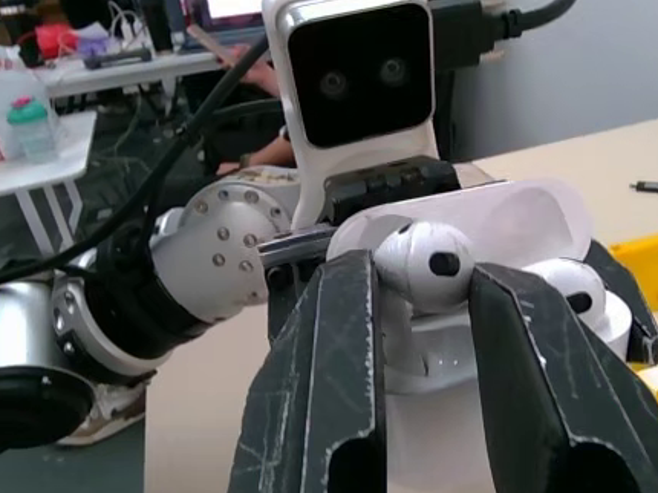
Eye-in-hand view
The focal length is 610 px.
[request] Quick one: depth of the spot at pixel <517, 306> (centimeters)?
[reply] 7.4 cm.
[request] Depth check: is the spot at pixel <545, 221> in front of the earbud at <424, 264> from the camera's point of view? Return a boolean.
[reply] False
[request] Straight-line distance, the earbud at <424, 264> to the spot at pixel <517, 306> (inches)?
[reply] It's about 1.0 in.
